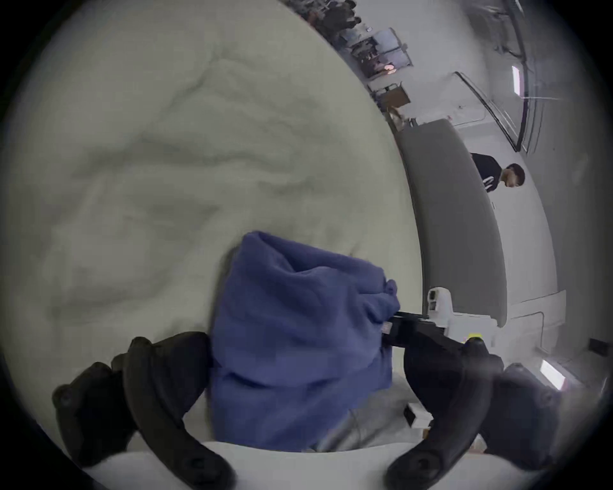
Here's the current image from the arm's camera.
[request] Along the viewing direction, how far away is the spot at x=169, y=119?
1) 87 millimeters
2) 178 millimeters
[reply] 1
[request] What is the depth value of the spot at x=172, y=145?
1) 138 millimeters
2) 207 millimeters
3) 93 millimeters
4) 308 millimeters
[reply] 3
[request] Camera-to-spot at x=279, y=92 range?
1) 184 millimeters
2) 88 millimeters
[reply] 1
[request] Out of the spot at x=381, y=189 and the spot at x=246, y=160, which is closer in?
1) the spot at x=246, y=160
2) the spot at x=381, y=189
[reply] 1
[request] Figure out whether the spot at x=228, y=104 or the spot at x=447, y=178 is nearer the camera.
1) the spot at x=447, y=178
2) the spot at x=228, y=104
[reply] 2
